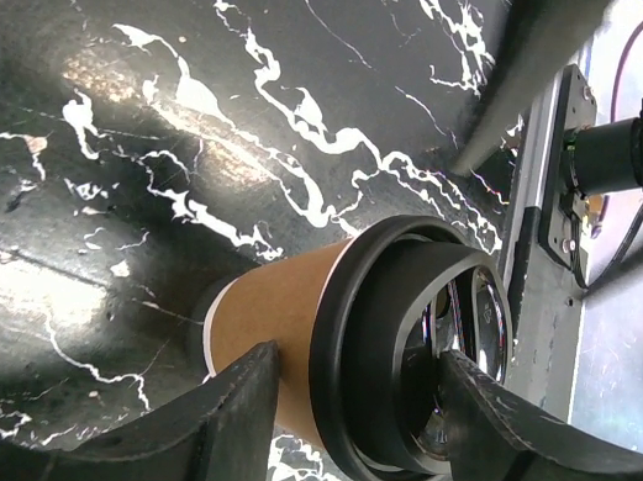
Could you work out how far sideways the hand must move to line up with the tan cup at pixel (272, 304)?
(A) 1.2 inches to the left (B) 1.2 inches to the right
(A)
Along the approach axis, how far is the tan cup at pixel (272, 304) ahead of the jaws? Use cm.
1.9 centimeters.
